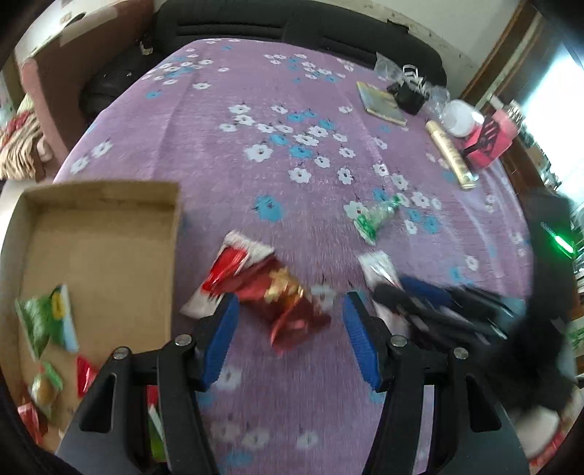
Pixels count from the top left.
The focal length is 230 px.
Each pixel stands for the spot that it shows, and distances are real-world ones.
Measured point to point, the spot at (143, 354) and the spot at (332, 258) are 15.4 centimetres apart.
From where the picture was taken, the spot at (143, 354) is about 6.7 centimetres away.
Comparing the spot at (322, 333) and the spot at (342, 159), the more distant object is the spot at (342, 159).
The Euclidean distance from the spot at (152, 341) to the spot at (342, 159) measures 24.8 centimetres.
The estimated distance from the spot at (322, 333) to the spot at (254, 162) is 16.5 centimetres.
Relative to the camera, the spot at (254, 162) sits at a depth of 20.8 centimetres.
